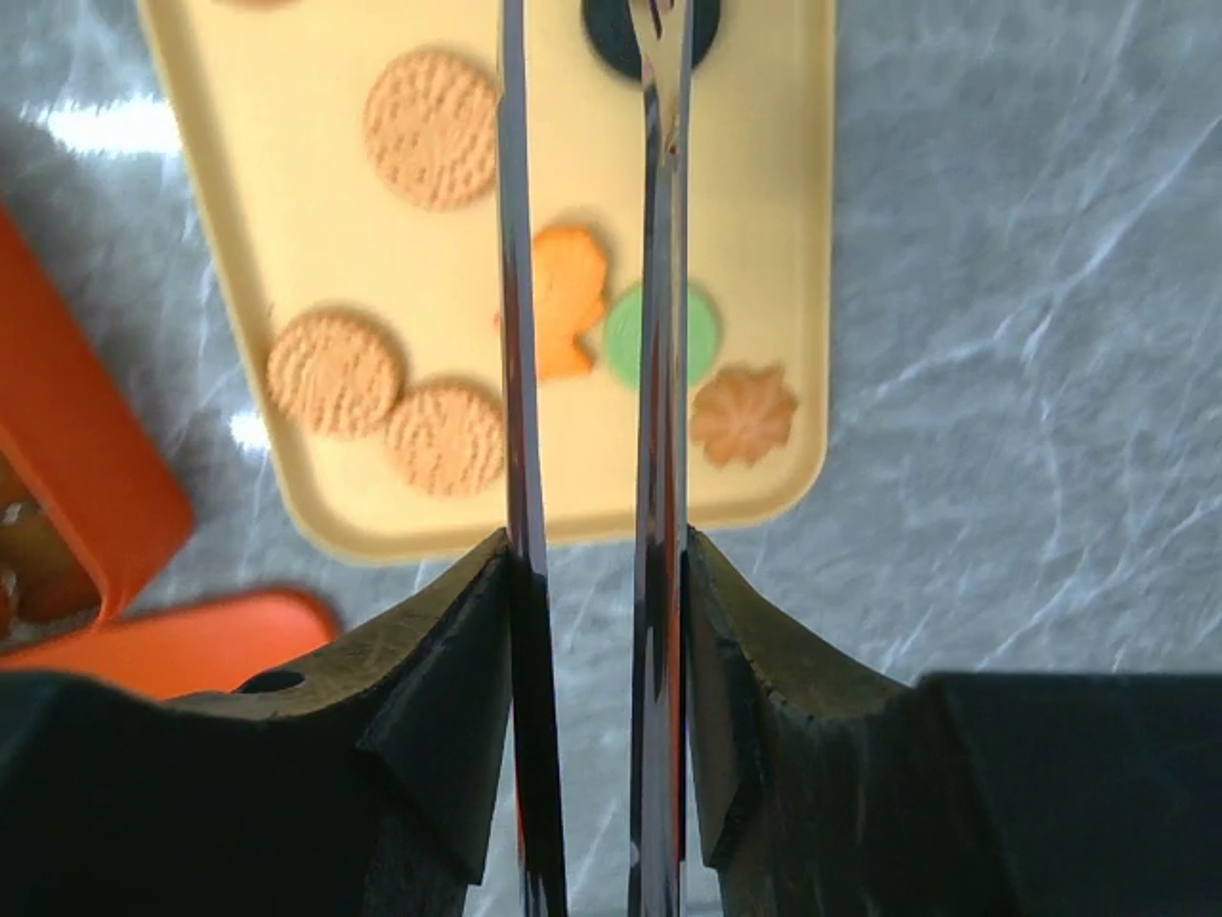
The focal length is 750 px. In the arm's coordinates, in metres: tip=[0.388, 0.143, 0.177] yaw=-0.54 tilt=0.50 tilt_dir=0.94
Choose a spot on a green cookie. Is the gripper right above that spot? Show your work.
Green cookie: at (621, 329)
Spot straight below the gripper: (597, 356)
Offset right in the image ≈ 0.010 m
Offset up in the image ≈ 0.011 m
Image right, in the arm's axes = (cos(yaw), sin(yaw)) = (cos(-0.54), sin(-0.54)) = (0.858, -0.514)
Image up, in the arm's axes = (-sin(yaw), cos(yaw)) = (0.514, 0.858)
Move = offset right × image right + offset up × image up = 0.010 × (0.858, -0.514) + 0.011 × (0.514, 0.858) = (0.014, 0.004) m
Target = tip + move = (0.388, 0.143) + (0.014, 0.004) = (0.402, 0.147) m
Distance to move = √(0.014² + 0.004²) = 0.015 m
Lined up (within 0.02 m)? 0.015 < 0.02, so yes
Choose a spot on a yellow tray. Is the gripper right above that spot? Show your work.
Yellow tray: at (264, 85)
Spot straight below the gripper: (597, 356)
Offset right in the image ≈ -0.111 m
Offset up in the image ≈ 0.096 m
Image right, in the arm's axes = (cos(yaw), sin(yaw)) = (cos(-0.54), sin(-0.54)) = (0.858, -0.514)
Image up, in the arm's axes = (-sin(yaw), cos(yaw)) = (0.514, 0.858)
Move = offset right × image right + offset up × image up = -0.111 × (0.858, -0.514) + 0.096 × (0.514, 0.858) = (-0.046, 0.139) m
Target = tip + move = (0.388, 0.143) + (-0.046, 0.139) = (0.342, 0.282) m
Distance to move = √((-0.046)² + 0.139²) = 0.146 m
Lined up (within 0.02 m)? 0.146 ≥ 0.02, so no
